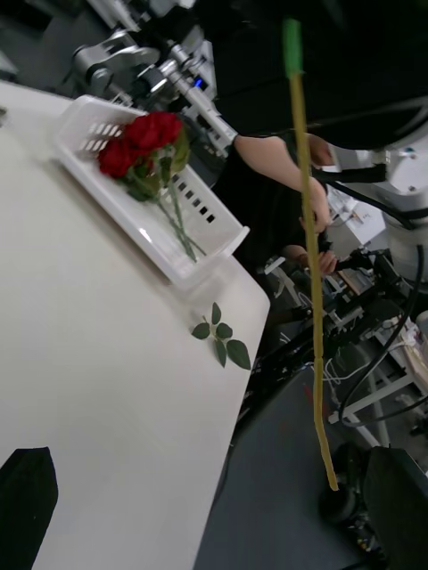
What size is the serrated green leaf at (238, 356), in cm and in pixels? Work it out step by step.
Physical size: about 4.9 cm
Edges: (234, 340), (241, 367)
Apparent size = sqrt((241 - 234)^2 + (367 - 340)^2) = 28 px
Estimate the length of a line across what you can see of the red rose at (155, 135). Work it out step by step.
Physical size: about 6.5 cm
Edges: (147, 114), (160, 147)
Apparent size = sqrt((160 - 147)^2 + (147 - 114)^2) = 35 px
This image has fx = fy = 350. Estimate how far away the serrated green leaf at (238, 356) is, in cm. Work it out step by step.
Depth = focal length * physical size / apparent size = 350 * 4.9 / 28 = 61.3 cm
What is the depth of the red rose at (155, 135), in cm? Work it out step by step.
Depth = focal length * physical size / apparent size = 350 * 6.5 / 35 = 65.0 cm
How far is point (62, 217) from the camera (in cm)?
53.0
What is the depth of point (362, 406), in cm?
248.6
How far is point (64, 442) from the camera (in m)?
0.325
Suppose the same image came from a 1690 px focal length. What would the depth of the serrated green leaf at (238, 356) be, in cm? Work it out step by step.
Depth = focal length * physical size / apparent size = 1690 * 4.9 / 28 = 295.8 cm
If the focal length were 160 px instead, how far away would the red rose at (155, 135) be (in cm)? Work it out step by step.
Depth = focal length * physical size / apparent size = 160 * 6.5 / 35 = 29.7 cm
